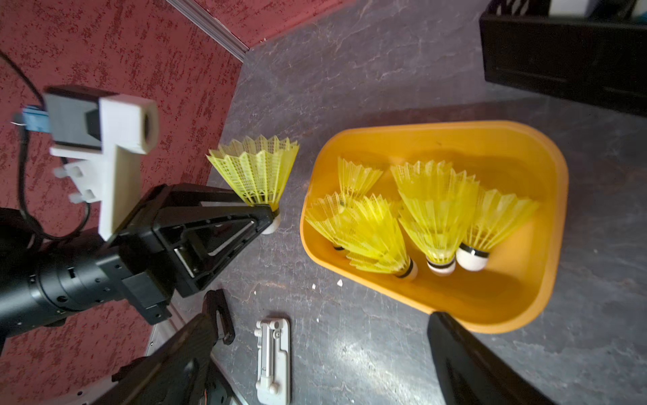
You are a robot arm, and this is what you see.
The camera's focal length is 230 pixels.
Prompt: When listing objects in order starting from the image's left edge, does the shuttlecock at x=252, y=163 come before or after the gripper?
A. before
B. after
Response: A

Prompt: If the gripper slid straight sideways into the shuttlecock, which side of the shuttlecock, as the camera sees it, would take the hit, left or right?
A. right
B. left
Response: A

